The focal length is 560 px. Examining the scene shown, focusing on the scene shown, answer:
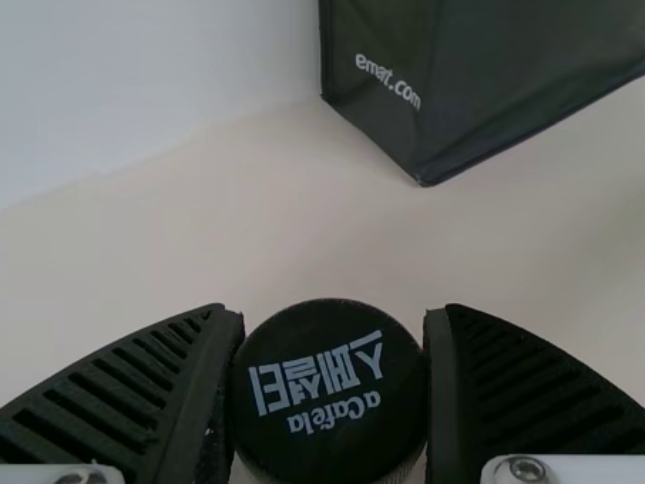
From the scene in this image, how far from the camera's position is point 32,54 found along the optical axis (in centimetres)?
33.1

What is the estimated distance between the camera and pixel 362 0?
1.189 ft

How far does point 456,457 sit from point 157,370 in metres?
0.06

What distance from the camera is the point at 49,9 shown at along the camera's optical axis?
32.1 cm

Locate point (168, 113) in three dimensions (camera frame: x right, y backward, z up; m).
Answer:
(-0.106, -0.400, 0.089)

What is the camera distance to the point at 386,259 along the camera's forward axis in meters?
0.35

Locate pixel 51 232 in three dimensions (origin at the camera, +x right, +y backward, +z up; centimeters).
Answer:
(-17.1, -36.8, 0.5)

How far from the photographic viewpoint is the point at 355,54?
1.324 feet

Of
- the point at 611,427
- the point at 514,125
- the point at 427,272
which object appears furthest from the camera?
the point at 514,125

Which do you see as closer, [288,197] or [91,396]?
[91,396]

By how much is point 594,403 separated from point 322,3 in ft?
1.19

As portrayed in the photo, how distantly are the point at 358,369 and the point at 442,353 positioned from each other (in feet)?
0.05

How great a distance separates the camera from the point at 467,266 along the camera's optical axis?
344 mm

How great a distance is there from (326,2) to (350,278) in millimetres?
194

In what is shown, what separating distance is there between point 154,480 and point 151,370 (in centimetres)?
2.7

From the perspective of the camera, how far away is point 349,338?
0.358 ft

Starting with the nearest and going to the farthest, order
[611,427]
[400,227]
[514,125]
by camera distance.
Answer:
[611,427] < [400,227] < [514,125]

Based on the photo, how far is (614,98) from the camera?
457 millimetres

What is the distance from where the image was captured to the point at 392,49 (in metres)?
0.36

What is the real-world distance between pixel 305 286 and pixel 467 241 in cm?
11.1

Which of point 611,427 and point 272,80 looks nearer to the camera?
point 611,427

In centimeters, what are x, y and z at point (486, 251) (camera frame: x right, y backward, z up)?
(10.6, -35.3, -0.6)

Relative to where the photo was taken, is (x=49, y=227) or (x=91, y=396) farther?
(x=49, y=227)
